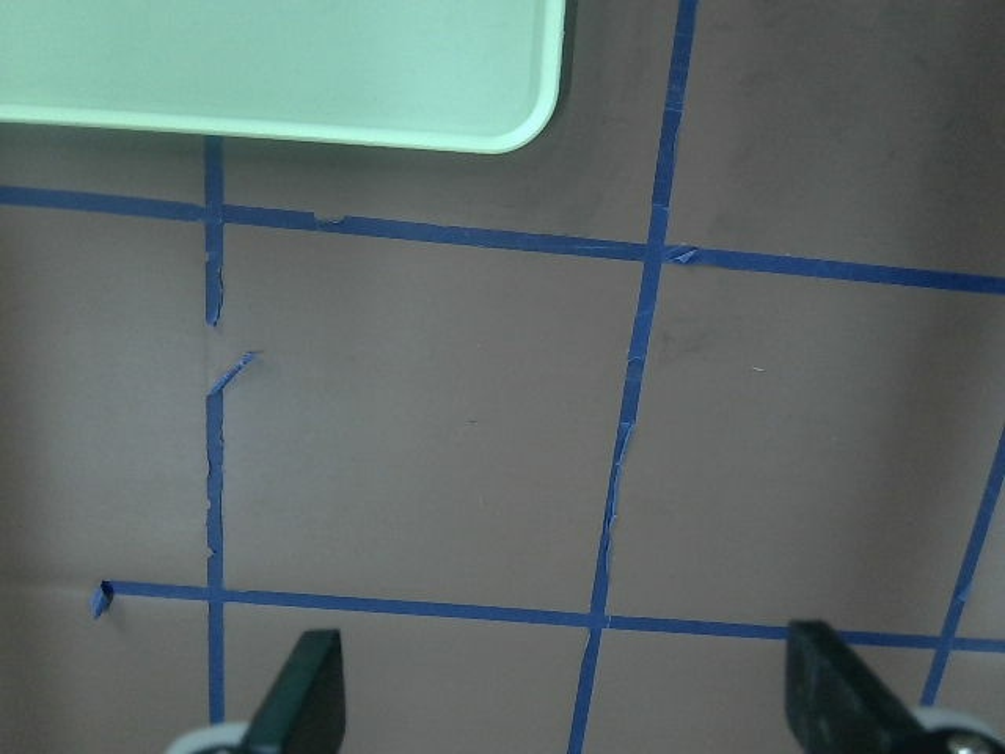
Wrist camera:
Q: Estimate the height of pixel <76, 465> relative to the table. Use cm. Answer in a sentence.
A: Its height is 0.0 centimetres.
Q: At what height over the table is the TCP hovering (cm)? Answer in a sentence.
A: I'd estimate 27.2 centimetres.
